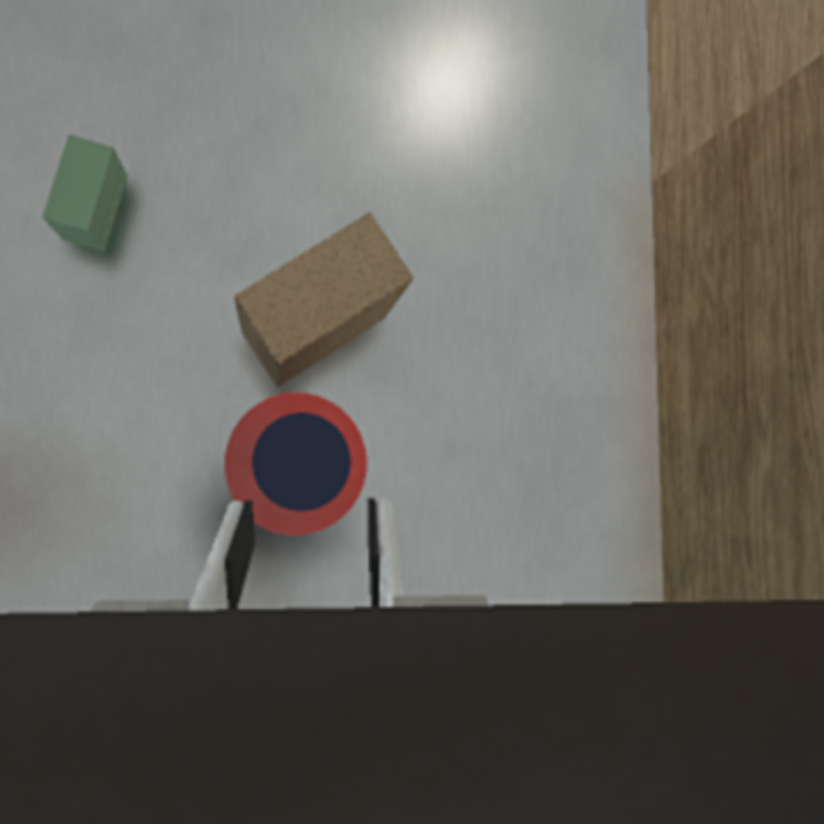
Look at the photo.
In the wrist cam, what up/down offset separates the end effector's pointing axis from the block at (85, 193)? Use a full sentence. The gripper-frame vertical offset from the gripper line to the block at (85, 193) comes out to 6.8 centimeters up.
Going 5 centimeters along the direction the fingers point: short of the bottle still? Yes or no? yes
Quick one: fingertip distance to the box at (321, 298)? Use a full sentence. The distance separating the box at (321, 298) from the fingertips is 16.9 centimeters.
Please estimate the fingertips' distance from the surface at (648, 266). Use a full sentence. The gap between the jaw tips and the surface at (648, 266) is about 33.6 centimeters.
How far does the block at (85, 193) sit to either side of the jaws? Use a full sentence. The horizontal offset in the image from the tool tip to the block at (85, 193) is 12.1 centimeters to the left.
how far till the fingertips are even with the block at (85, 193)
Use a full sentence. Ignoring sideways offset, the block at (85, 193) is ahead of the fingertips along the tool axis by 22.7 centimeters.
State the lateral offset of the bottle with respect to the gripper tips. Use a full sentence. The arm's lateral step to align the jaws with the bottle is 0.8 centimeters to the left.
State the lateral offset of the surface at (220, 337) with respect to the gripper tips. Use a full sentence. The lateral move that lines the hand up with the surface at (220, 337) is 6.1 centimeters to the left.
